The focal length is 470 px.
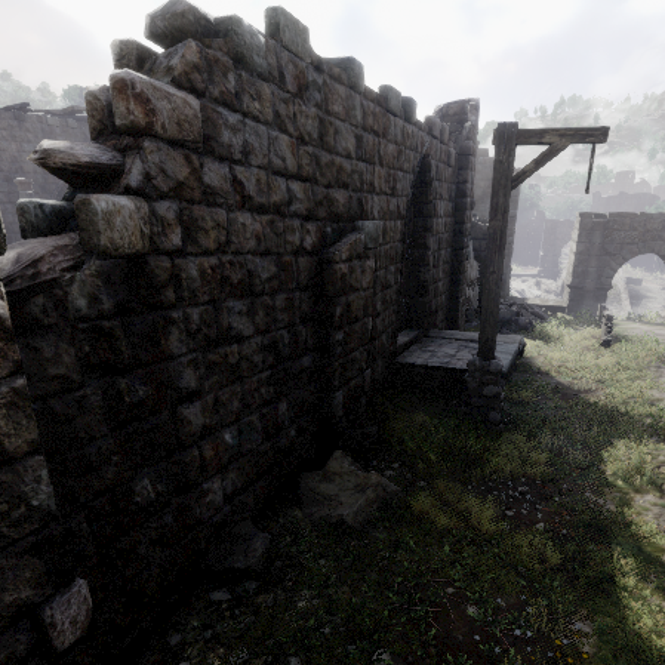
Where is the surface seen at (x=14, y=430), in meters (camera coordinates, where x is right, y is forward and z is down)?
(-1.63, 2.58, 0.52)

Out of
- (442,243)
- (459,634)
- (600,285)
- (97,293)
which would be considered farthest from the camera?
(600,285)

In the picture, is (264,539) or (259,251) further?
(259,251)

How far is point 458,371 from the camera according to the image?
9.61 metres

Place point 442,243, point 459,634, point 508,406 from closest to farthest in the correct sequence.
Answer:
point 459,634 → point 508,406 → point 442,243

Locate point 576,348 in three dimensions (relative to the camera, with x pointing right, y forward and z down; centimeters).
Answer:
(728, 1348, 50)

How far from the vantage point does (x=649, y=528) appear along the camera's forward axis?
477cm

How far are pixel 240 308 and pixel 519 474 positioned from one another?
4.35 m

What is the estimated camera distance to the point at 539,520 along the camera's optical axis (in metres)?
5.34

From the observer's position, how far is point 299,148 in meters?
5.72

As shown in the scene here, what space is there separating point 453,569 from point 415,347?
703 cm

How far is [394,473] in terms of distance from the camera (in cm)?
653

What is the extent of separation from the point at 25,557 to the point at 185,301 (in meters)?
2.19

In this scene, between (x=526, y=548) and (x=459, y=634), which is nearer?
(x=459, y=634)

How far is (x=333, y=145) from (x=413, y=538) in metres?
4.95

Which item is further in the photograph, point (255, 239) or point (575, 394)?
point (575, 394)

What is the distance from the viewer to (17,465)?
102 inches

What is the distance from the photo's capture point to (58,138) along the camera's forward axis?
2478 cm

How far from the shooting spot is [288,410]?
5892mm

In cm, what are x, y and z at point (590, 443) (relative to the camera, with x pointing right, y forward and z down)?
(423, 723, 182)

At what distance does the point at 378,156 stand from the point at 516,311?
12943 mm

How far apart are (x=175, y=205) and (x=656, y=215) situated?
88.5 feet

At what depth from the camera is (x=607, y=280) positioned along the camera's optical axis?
81.1 feet
